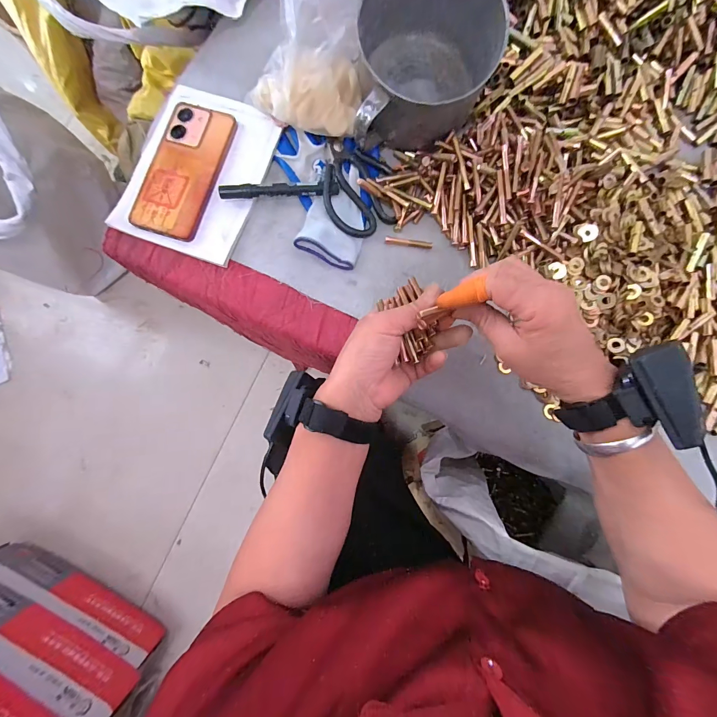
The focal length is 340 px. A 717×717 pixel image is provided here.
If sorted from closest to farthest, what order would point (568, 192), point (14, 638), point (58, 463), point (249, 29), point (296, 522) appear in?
point (296, 522)
point (568, 192)
point (249, 29)
point (14, 638)
point (58, 463)

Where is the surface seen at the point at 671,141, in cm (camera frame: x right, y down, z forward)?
(38.4, -26.7, 41.8)

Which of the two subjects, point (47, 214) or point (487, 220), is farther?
point (47, 214)

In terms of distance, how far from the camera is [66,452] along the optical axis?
773 mm

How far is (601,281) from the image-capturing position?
366 mm

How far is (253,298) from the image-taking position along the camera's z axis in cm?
39.1

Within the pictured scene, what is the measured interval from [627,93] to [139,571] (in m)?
1.145

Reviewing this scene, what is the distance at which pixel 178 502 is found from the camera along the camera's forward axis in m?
0.754

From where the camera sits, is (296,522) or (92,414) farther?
(92,414)

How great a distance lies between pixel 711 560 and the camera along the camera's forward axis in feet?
0.818

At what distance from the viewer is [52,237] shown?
597mm

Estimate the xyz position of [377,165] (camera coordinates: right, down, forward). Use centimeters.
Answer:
(2.3, -23.1, 40.8)

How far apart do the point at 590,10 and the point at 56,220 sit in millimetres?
854

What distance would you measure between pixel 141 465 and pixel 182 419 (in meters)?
0.140

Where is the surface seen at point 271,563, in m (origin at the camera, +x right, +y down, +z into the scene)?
(-0.073, 0.172, 0.285)

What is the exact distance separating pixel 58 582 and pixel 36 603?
0.318 feet

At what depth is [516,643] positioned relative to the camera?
0.227 meters

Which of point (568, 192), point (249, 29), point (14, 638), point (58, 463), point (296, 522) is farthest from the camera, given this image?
point (58, 463)

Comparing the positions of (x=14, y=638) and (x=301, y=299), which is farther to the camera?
(x=14, y=638)

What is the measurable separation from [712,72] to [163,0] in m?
0.670

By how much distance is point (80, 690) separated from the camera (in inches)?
19.78

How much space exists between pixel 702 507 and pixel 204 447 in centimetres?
81.8

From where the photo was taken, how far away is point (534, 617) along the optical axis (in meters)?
0.254
